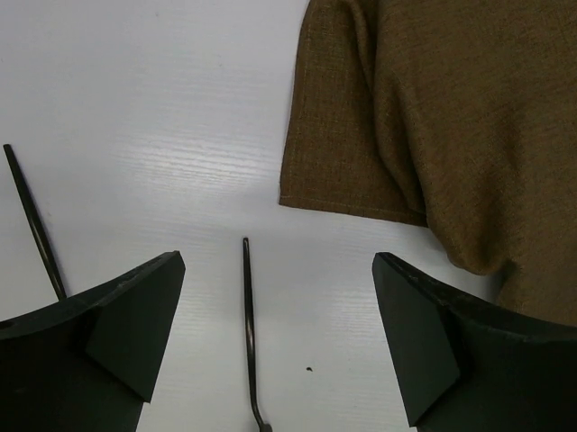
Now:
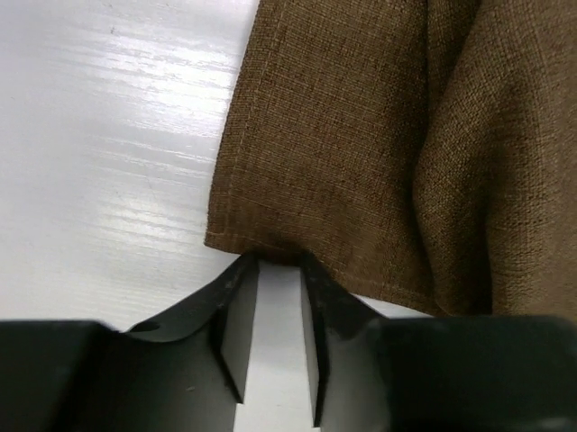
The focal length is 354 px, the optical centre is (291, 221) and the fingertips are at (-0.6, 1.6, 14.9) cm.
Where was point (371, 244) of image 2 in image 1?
[365, 188]
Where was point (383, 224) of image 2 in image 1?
[369, 176]
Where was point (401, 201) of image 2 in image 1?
[376, 164]
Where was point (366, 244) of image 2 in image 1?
[362, 188]
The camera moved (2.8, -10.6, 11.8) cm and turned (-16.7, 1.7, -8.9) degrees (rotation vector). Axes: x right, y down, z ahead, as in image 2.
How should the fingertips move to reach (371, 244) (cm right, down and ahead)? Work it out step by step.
Match in image 1: (365, 188)
Lens distortion: small
Without the rotation = (365, 188) rotated by (16.7, -1.7, 8.9) degrees = (372, 91)
Shift in y = 91 − 244 = -153 px
Pixels from centre = 91 − 221 = -130 px
Depth = (focal length × move down − pixels from centre × move ahead) / shift = (354 × (-10.6) − (-130) × 11.8) / (-153) = (-3752.4 − (-1534)) / (-153) = -2218.4 / (-153) = 14.5 cm
Right of the camera = (x − centre x) × depth / focal length = (371 − 291) × 14.5 / 354 = 3.3 cm
Down from the camera = (y − centre y) × depth / focal length = (244 − 221) × 14.5 / 354 = 0.9 cm
Offset = (right, down, depth) − fingertips = (3.3, 0.9, 14.5) − (-0.6, 1.6, 14.9) = (3.9, -0.7, -0.4) cm
Would closing now pinch that exact spot? maybe
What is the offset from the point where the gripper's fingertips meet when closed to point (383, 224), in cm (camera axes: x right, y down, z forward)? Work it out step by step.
Match in image 1: (369, 176)
Lens distortion: small
Without the rotation = (369, 176) rotated by (16.7, -1.7, 8.9) degrees = (379, 78)
Shift in y = 78 − 224 = -146 px
Pixels from centre = 78 − 221 = -143 px
Depth = (focal length × move down − pixels from centre × move ahead) / shift = (354 × (-10.6) − (-143) × 11.8) / (-146) = (-3752.4 − (-1687.4)) / (-146) = -2065 / (-146) = 14.1 cm
Right of the camera = (x − centre x) × depth / focal length = (383 − 291) × 14.1 / 354 = 3.7 cm
Down from the camera = (y − centre y) × depth / focal length = (224 − 221) × 14.1 / 354 = 0.1 cm
Offset = (right, down, depth) − fingertips = (3.7, 0.1, 14.1) − (-0.6, 1.6, 14.9) = (4.3, -1.5, -0.8) cm
Would closing now pinch that exact spot? maybe
